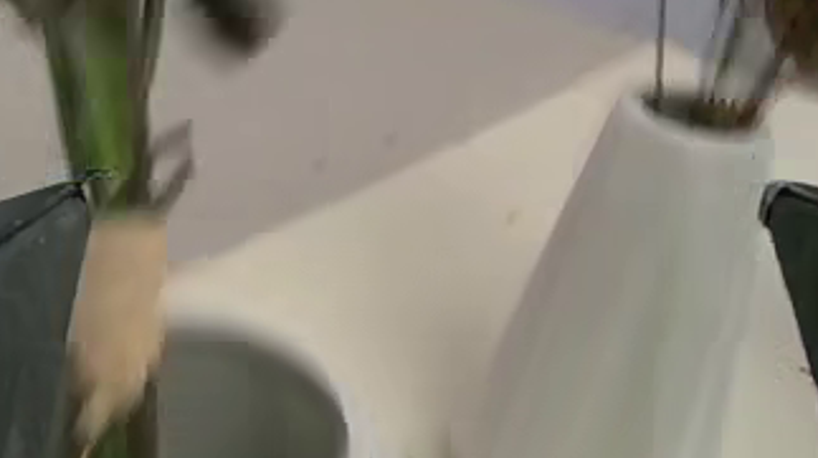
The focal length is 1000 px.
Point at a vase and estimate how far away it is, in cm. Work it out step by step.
Position in the image: (591, 441)
Edges: (513, 322), (730, 382)
Size in pixels = √((730 − 513)² + (382 − 322)²) = 225 px
True size ≈ 5.9 cm
Depth = focal length × true size / size in pixels = 1000 × 5.9 / 225 = 26.2 cm
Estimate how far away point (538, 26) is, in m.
0.813
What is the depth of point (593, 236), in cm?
26.0
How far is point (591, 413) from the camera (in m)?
0.265
